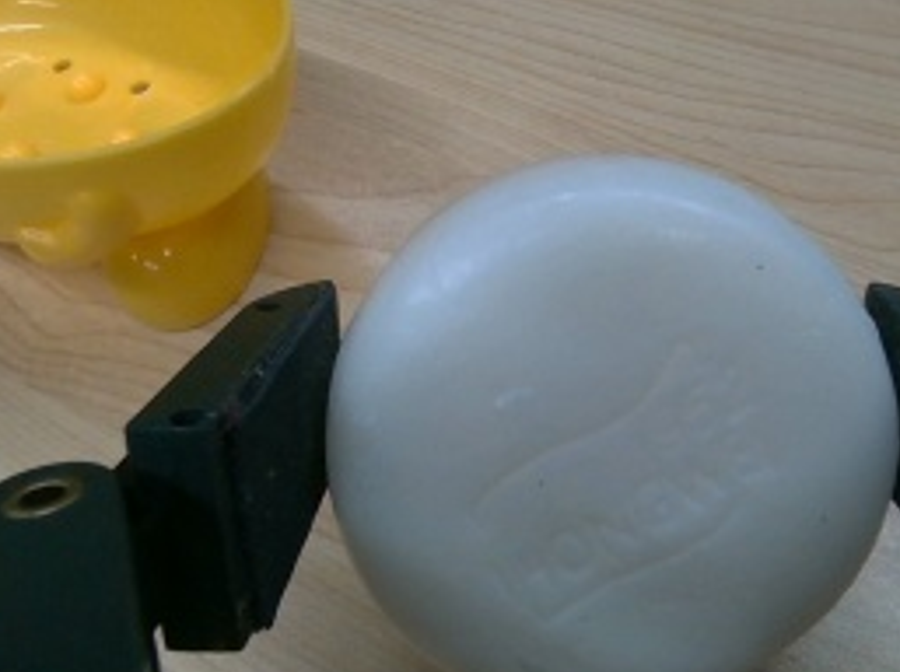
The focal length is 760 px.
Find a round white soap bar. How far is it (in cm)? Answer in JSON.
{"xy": [614, 404], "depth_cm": 7.5}
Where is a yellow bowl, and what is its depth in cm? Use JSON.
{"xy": [43, 26], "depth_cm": 16.5}
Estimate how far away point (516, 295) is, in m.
0.07
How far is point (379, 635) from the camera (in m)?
0.12
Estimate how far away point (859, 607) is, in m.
0.13
